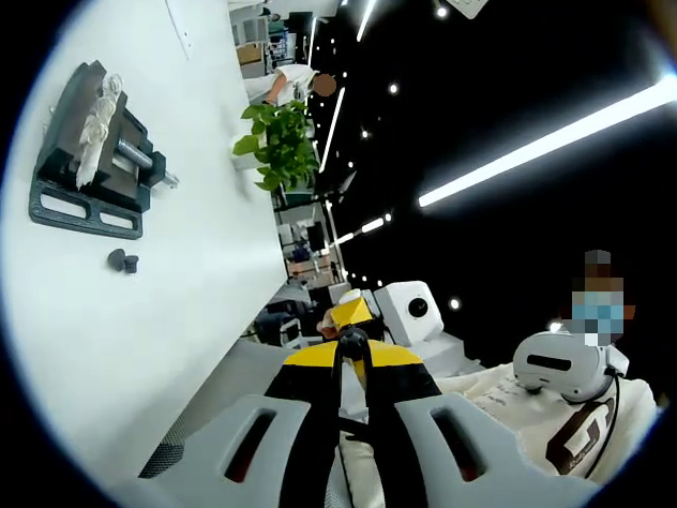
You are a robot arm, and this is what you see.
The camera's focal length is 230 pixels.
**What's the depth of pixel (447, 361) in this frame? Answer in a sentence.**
From the viewpoint of this photo, pixel (447, 361) is 286.0 centimeters away.

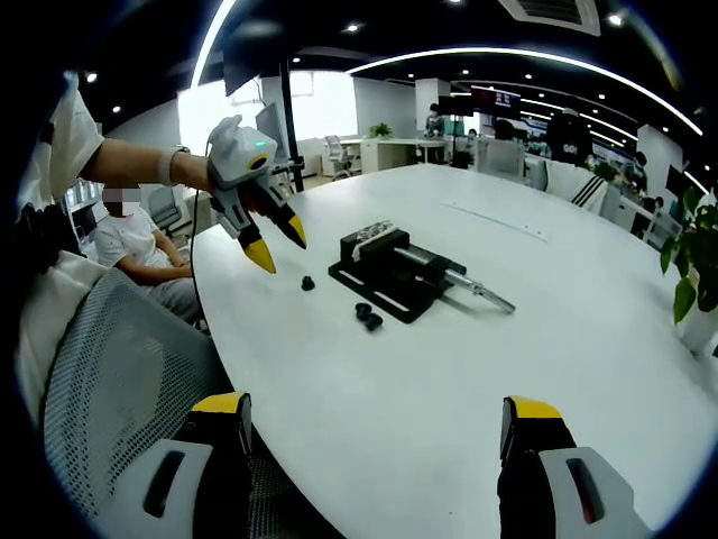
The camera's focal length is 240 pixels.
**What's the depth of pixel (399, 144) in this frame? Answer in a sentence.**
From the viewpoint of this photo, pixel (399, 144) is 340.2 centimeters away.

